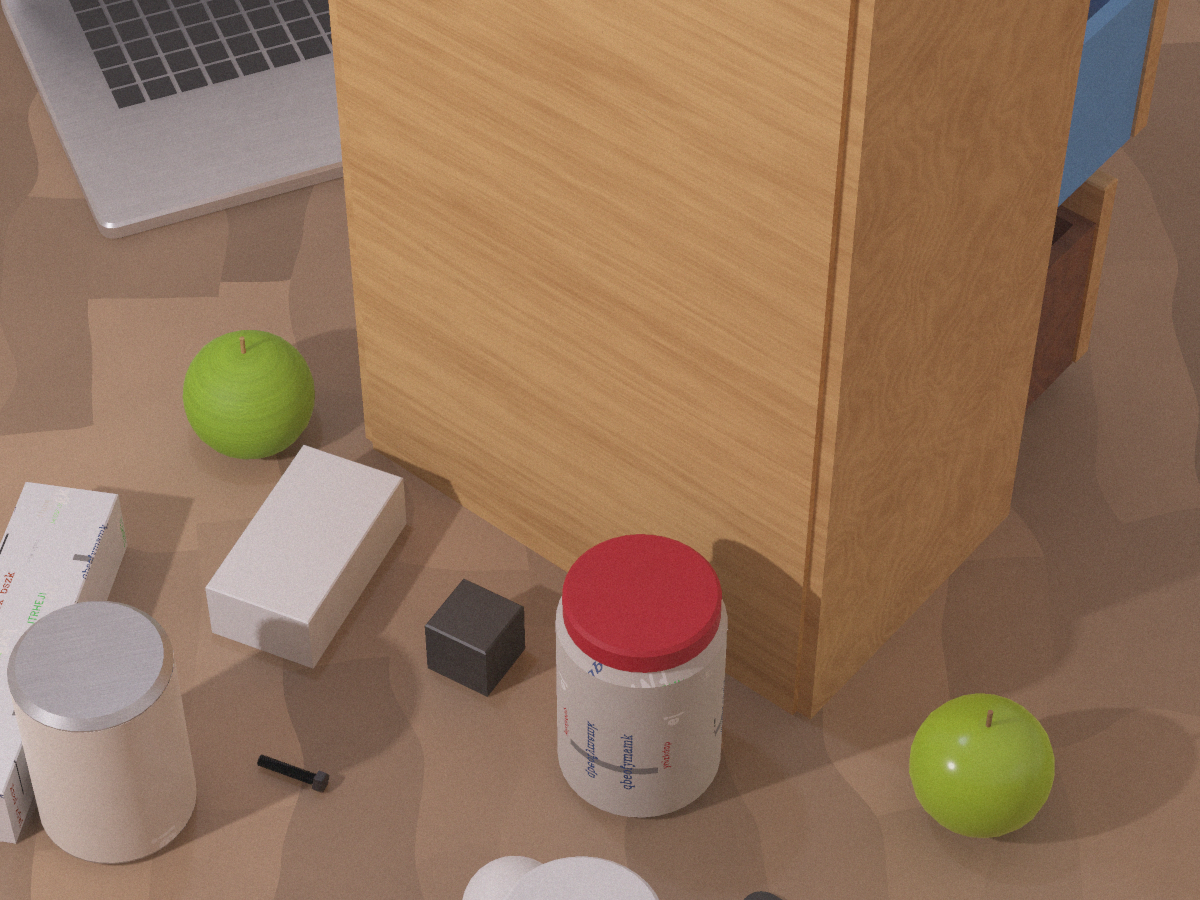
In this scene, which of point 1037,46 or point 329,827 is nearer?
point 1037,46

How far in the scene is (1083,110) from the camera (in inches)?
54.97

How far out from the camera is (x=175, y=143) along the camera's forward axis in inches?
66.36

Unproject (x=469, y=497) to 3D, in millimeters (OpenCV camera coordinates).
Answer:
(-67, 24, 1505)

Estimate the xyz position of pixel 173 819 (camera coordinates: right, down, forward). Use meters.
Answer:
(-0.198, 0.171, 1.360)

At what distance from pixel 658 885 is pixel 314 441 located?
330 millimetres

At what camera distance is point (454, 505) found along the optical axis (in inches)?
59.66

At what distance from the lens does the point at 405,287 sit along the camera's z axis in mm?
1426

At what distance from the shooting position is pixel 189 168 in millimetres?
1671

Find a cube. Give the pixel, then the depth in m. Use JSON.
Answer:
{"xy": [475, 637], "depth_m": 1.412}

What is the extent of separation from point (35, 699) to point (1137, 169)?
0.737 m

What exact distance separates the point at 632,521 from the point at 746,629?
76 mm

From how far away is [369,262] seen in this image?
1434 mm

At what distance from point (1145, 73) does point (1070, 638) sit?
28.0 cm

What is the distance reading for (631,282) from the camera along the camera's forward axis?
129.9 centimetres

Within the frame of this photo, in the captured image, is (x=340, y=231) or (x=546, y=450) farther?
(x=340, y=231)

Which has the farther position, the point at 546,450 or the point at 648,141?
the point at 546,450

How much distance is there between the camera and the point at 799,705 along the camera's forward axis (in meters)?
1.422

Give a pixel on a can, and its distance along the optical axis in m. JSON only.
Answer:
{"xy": [103, 731], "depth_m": 1.288}
